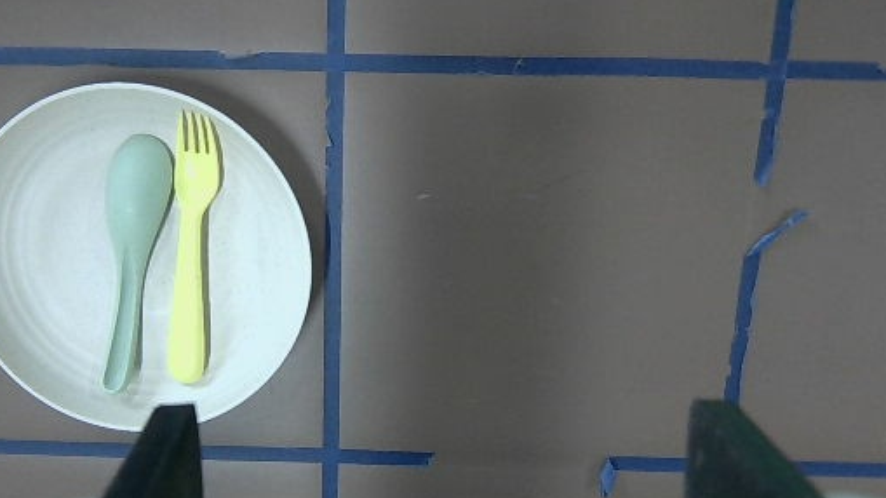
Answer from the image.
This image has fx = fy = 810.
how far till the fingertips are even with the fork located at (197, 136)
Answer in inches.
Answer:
11.6 inches
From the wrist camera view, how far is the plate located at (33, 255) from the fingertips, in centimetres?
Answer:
37.9 centimetres
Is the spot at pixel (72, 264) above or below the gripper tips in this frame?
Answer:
Above
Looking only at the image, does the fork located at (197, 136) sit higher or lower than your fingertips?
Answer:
Higher
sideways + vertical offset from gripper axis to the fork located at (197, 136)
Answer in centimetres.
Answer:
Left: 12.0 centimetres / up: 2.7 centimetres
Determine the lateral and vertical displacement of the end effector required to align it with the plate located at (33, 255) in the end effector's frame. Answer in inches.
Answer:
Left: 8.7 inches / down: 1.7 inches
